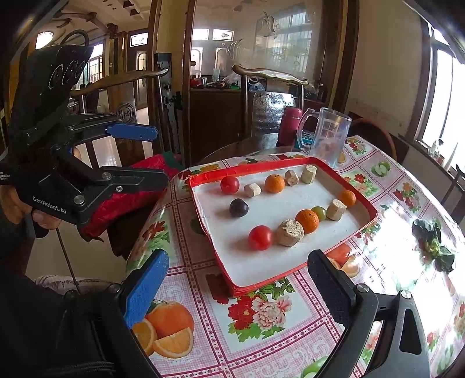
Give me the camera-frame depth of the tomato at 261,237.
21.1cm
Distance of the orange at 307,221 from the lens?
23.7cm
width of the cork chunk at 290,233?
4.0cm
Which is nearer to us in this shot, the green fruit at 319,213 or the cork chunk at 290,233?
the cork chunk
